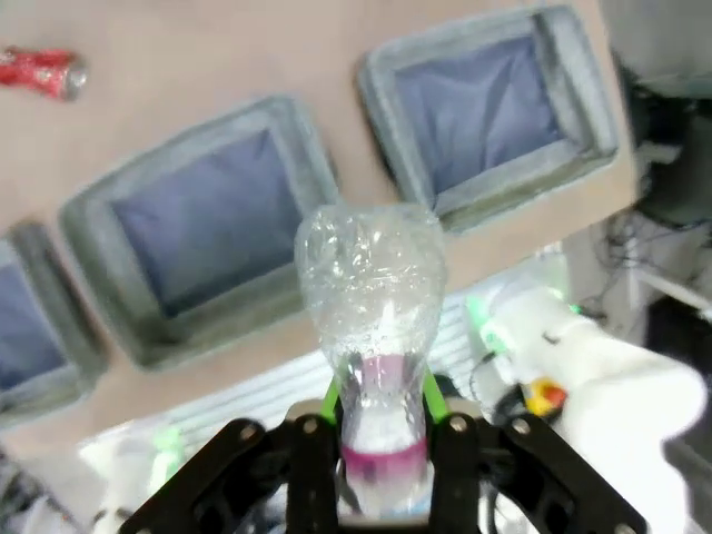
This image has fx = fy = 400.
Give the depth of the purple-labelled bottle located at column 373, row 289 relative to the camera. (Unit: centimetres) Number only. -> 10.5
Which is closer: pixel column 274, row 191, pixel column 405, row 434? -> pixel column 405, row 434
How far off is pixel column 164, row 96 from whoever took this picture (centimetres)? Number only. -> 38.9
